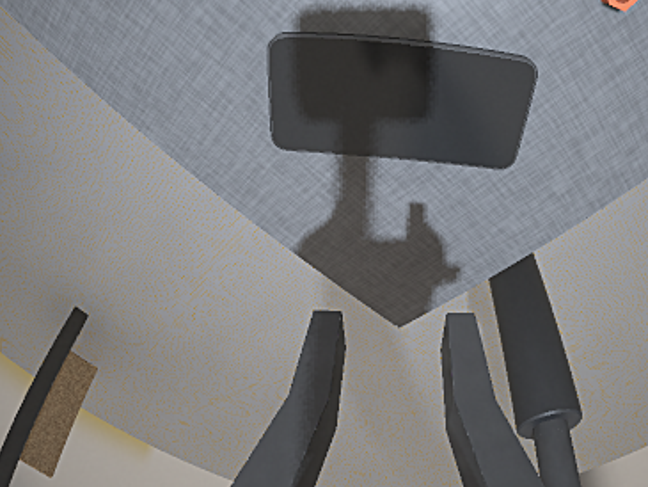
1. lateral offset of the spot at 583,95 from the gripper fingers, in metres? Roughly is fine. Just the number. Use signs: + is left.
-0.11
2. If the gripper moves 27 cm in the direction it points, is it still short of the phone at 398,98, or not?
no
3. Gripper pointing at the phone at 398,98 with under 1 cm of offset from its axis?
no
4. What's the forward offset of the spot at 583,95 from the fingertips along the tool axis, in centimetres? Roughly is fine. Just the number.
15
